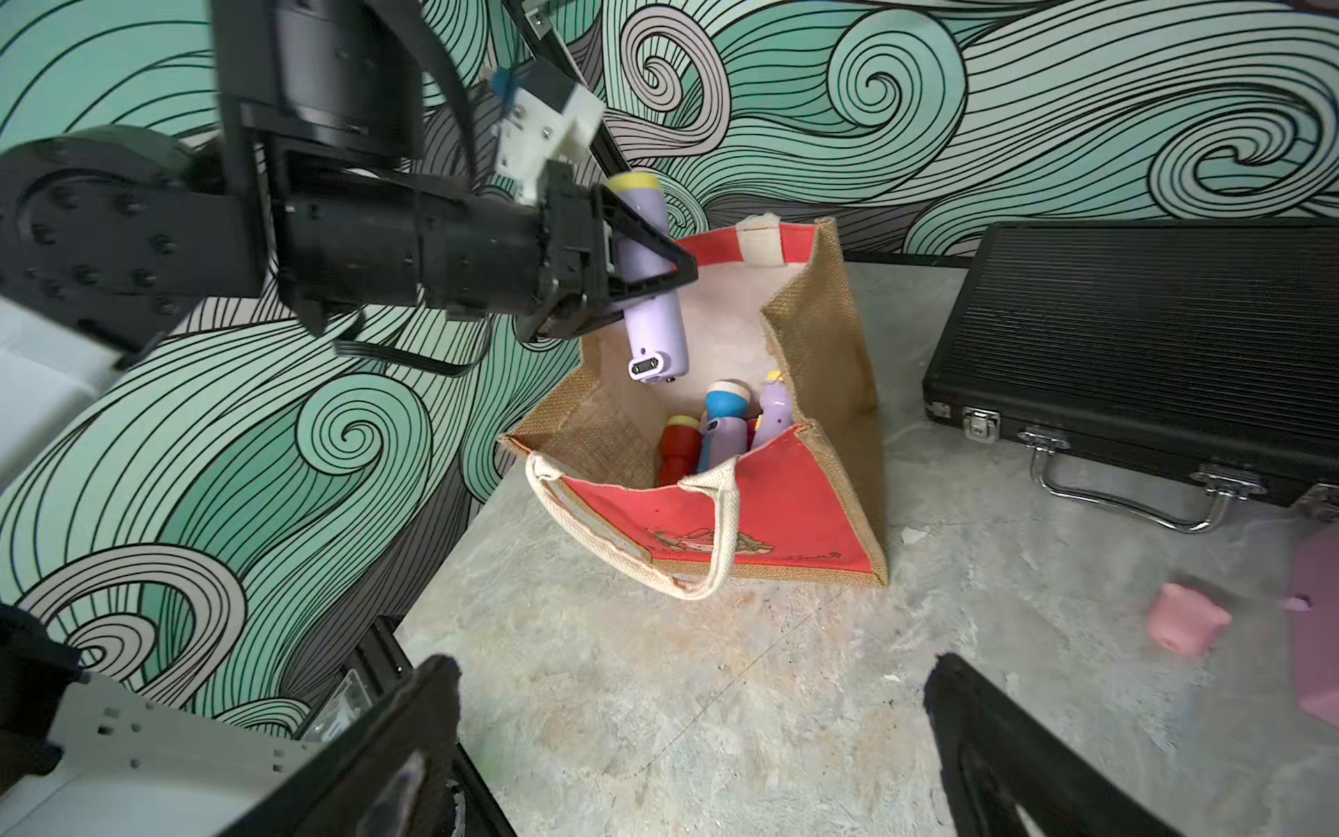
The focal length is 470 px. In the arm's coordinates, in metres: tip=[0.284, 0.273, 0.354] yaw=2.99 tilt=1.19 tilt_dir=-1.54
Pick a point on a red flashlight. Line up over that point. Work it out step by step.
Red flashlight: at (678, 448)
Going straight down, the gripper lands at: (888, 789)
Error right in the picture ≈ -0.144 m
Error up in the picture ≈ 0.287 m
Picture right, in the arm's axes = (cos(yaw), sin(yaw)) = (cos(2.99), sin(2.99)) = (-0.989, 0.151)
Picture up, in the arm's axes = (-sin(yaw), cos(yaw)) = (-0.151, -0.989)
Move = error right × picture right + error up × picture up = -0.144 × (-0.989, 0.151) + 0.287 × (-0.151, -0.989) = (0.099, -0.306) m
Goal = tip + move = (0.284, 0.273) + (0.099, -0.306) = (0.383, -0.033) m
Distance to move = √(0.099² + (-0.306)²) = 0.322 m
Already lined up (within 0.02 m)? 0.322 ≥ 0.02, so no
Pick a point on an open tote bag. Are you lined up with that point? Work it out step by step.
Open tote bag: at (796, 500)
Going straight down, the gripper lands at: (888, 789)
Error right in the picture ≈ -0.004 m
Error up in the picture ≈ 0.136 m
Picture right, in the arm's axes = (cos(yaw), sin(yaw)) = (cos(2.99), sin(2.99)) = (-0.989, 0.151)
Picture up, in the arm's axes = (-sin(yaw), cos(yaw)) = (-0.151, -0.989)
Move = error right × picture right + error up × picture up = -0.004 × (-0.989, 0.151) + 0.136 × (-0.151, -0.989) = (-0.017, -0.135) m
Goal = tip + move = (0.284, 0.273) + (-0.017, -0.135) = (0.267, 0.138) m
Distance to move = √((-0.017)² + (-0.135)²) = 0.136 m
Lined up (within 0.02 m)? 0.136 ≥ 0.02, so no
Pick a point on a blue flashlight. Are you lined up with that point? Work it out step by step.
Blue flashlight: at (727, 409)
Going straight down, the gripper lands at: (888, 789)
Error right in the picture ≈ -0.078 m
Error up in the picture ≈ 0.305 m
Picture right, in the arm's axes = (cos(yaw), sin(yaw)) = (cos(2.99), sin(2.99)) = (-0.989, 0.151)
Picture up, in the arm's axes = (-sin(yaw), cos(yaw)) = (-0.151, -0.989)
Move = error right × picture right + error up × picture up = -0.078 × (-0.989, 0.151) + 0.305 × (-0.151, -0.989) = (0.031, -0.313) m
Goal = tip + move = (0.284, 0.273) + (0.031, -0.313) = (0.315, -0.040) m
Distance to move = √(0.031² + (-0.313)²) = 0.315 m
Lined up (within 0.02 m)? 0.315 ≥ 0.02, so no
